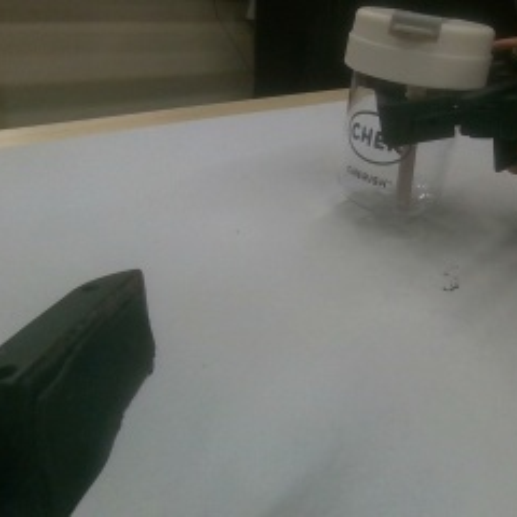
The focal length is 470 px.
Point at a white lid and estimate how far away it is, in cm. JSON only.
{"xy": [410, 48], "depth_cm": 23.9}
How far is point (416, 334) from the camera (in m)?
0.230
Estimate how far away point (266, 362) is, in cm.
20.3
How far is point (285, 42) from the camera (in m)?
1.503
